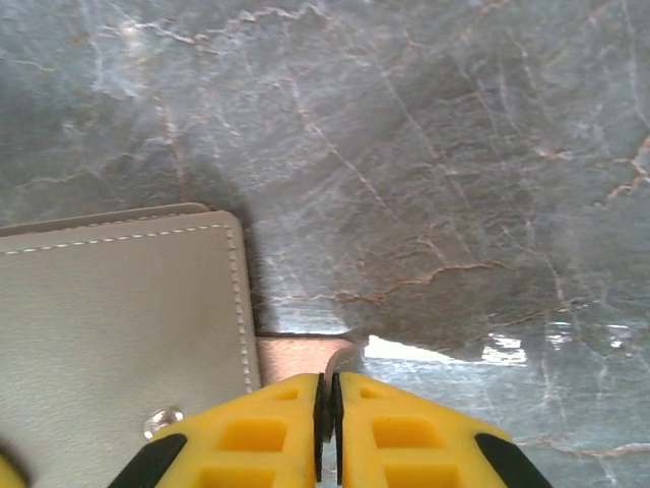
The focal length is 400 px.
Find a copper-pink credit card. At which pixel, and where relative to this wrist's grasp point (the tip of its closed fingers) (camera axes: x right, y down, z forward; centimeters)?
[294, 361], offset (-1.0, 0.0, 2.1)

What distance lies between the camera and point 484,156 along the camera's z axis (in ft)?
0.280

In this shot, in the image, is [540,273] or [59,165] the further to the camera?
[59,165]

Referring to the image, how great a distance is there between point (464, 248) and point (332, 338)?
0.143ft

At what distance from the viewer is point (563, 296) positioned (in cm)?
8.9

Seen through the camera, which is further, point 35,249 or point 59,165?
point 59,165

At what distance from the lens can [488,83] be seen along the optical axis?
81 millimetres

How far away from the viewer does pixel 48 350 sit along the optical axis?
0.096 m

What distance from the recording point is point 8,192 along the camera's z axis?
13.0 cm

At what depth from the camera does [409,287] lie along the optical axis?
0.326 feet

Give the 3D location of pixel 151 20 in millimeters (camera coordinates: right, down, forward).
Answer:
(-44, -55, 98)

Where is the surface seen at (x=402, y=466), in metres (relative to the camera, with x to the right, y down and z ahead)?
(0.011, 0.033, 0.058)

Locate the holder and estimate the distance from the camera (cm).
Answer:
(122, 324), 10.0 cm

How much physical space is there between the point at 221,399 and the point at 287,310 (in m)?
0.031

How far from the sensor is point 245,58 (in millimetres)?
94

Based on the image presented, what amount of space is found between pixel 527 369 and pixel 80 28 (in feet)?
0.474

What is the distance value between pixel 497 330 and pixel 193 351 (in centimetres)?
7.9

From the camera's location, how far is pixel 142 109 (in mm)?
106
